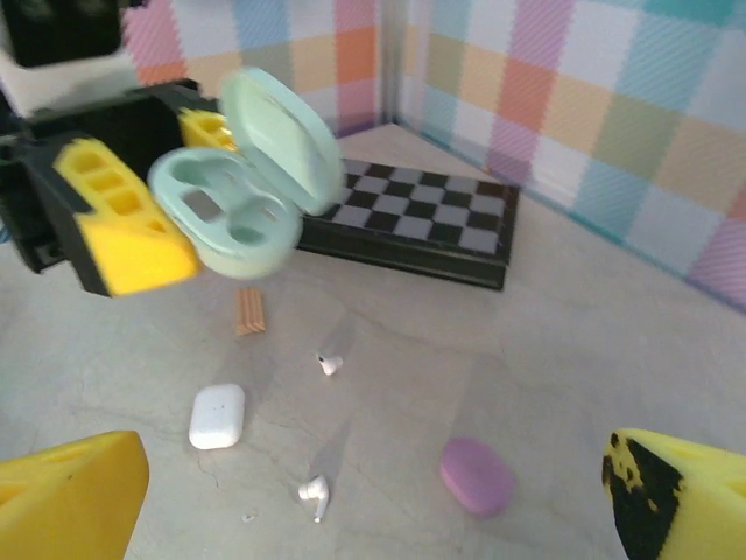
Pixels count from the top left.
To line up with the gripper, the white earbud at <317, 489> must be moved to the right in this image.
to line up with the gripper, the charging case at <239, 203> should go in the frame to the right.
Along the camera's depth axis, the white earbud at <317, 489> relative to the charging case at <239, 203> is farther.
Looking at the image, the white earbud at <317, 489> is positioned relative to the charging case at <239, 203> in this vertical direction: down.
